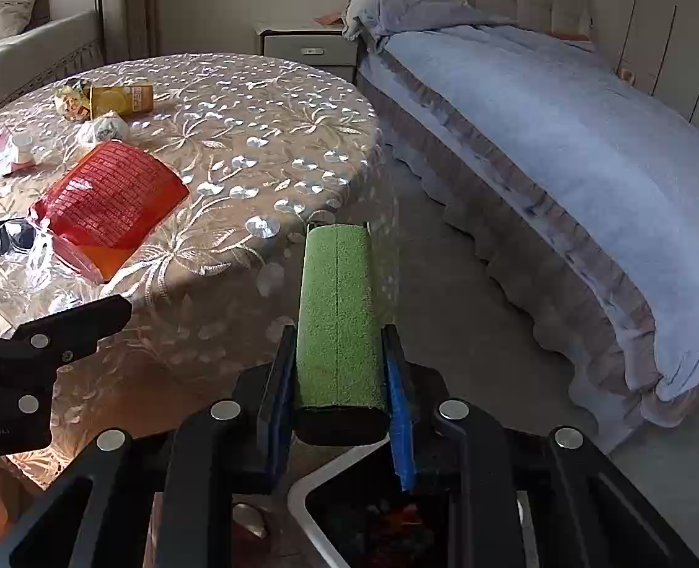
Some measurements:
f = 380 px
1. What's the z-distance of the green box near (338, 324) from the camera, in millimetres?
109 millimetres
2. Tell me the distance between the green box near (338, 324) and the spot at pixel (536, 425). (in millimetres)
790 millimetres
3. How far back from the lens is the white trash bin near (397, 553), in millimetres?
488 millimetres
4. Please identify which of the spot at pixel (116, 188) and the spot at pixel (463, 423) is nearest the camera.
the spot at pixel (463, 423)
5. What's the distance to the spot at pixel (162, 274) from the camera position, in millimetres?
219 millimetres
